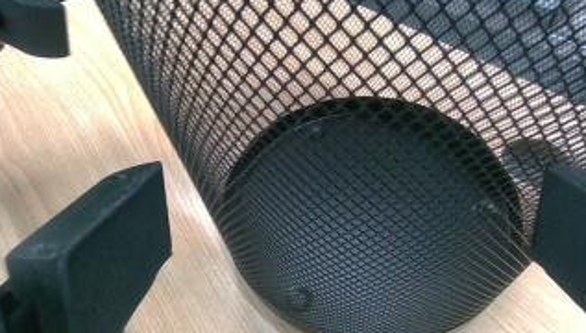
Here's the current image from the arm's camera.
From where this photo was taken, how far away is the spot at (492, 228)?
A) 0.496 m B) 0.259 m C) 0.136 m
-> C)
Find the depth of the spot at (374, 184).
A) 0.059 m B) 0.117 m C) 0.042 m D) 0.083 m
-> B)
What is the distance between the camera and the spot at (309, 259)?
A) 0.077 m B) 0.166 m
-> B)
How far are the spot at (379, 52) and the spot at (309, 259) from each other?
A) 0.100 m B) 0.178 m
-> A)
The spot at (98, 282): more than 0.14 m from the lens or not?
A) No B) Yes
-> A)
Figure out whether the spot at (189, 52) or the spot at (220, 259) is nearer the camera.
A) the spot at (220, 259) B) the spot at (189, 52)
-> B)
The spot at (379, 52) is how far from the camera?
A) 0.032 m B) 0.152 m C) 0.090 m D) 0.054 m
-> C)
